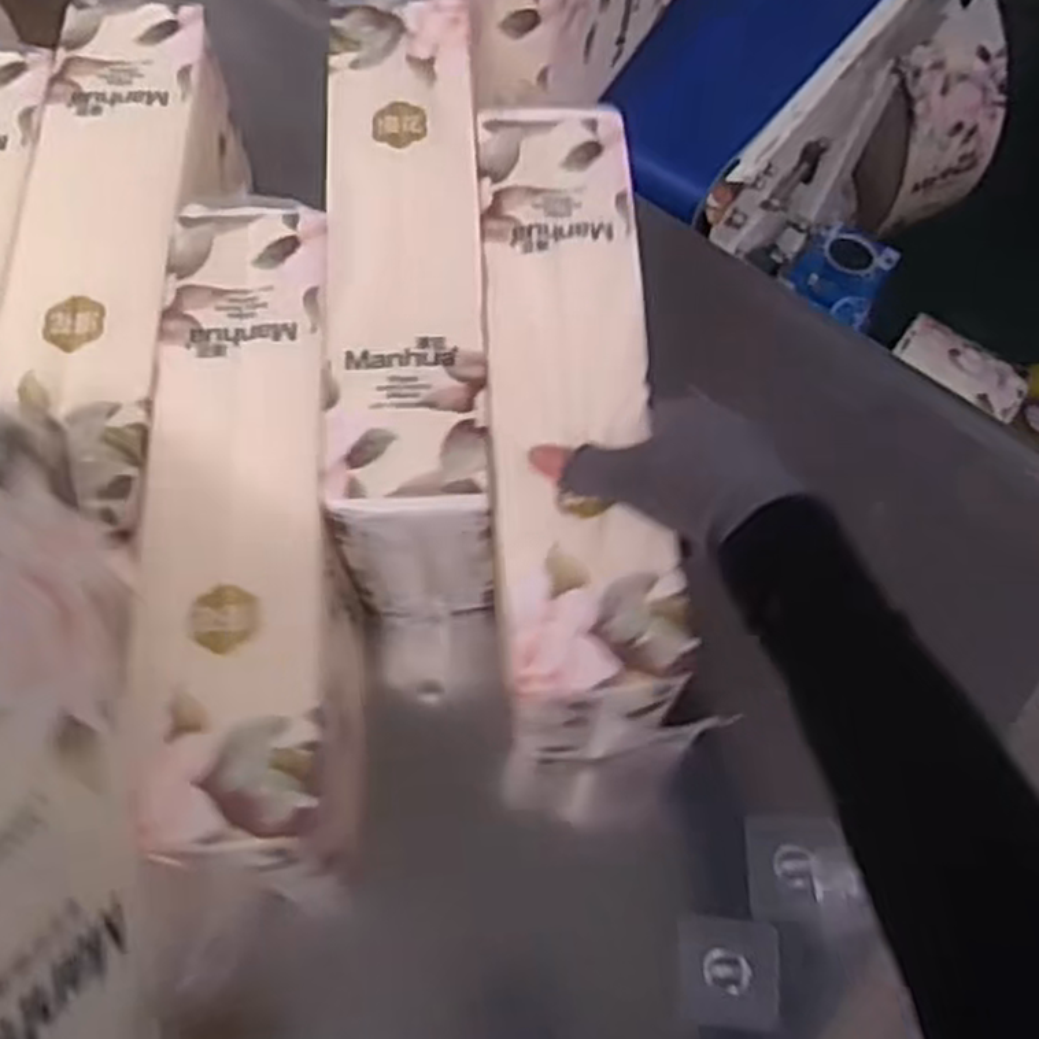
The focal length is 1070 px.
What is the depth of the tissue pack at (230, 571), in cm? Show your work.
Edges: (248, 197), (248, 866)
Real span ≈ 36.1 cm
Apparent span = 866 - 197 = 669 px
Distance from the camera = focal length · real span / apparent span = 1070 · 36.1 / 669 = 57.7 cm
